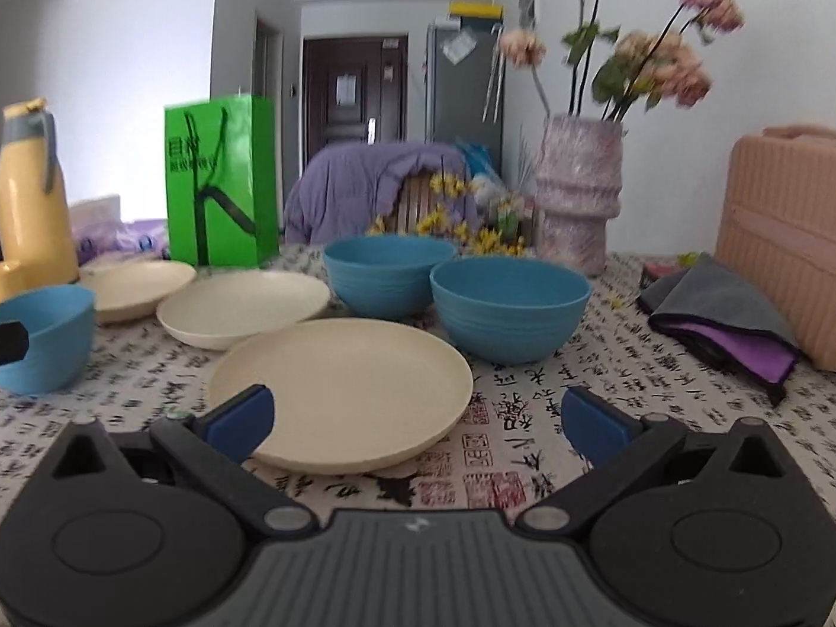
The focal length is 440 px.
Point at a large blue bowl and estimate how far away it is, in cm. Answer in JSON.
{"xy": [508, 311], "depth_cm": 34.2}
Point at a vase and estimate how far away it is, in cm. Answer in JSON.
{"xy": [581, 153], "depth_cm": 59.4}
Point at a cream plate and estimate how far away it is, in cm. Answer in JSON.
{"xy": [363, 394], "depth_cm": 35.1}
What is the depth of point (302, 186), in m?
1.342
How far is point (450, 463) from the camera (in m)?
0.274
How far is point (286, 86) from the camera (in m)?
4.264
